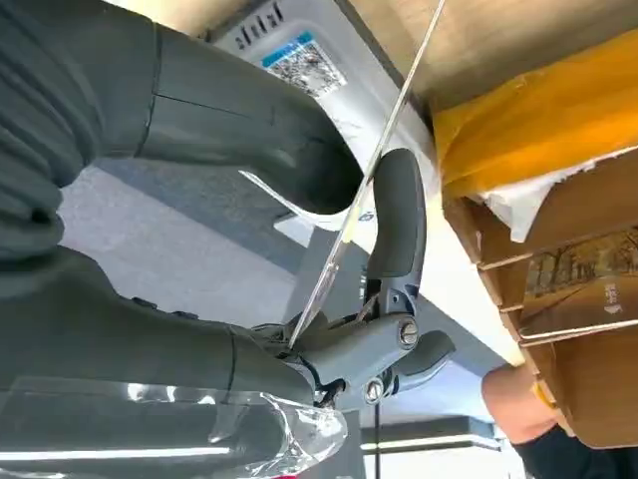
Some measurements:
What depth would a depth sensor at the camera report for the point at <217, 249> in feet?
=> 6.3 feet
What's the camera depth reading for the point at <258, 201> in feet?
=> 5.2 feet
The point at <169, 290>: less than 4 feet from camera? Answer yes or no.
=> no
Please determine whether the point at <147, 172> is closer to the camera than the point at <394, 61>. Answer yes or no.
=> no
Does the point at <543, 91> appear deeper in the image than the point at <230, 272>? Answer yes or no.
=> no
